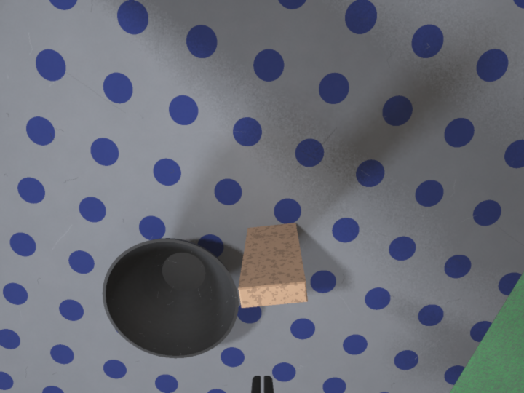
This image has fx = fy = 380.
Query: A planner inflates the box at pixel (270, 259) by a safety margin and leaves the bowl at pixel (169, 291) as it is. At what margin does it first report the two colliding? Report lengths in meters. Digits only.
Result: 0.012
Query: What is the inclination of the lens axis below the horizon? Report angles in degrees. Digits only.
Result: 73
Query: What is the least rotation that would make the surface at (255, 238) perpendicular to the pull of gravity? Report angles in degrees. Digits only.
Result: 90
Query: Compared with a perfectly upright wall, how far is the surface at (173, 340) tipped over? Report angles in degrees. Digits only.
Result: 28
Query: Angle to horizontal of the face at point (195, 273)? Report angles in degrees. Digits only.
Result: 0
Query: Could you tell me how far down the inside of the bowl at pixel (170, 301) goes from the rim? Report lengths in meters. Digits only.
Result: 0.045
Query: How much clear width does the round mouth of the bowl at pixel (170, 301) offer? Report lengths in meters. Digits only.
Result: 0.098
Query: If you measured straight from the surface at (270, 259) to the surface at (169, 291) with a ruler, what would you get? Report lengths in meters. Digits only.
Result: 0.120
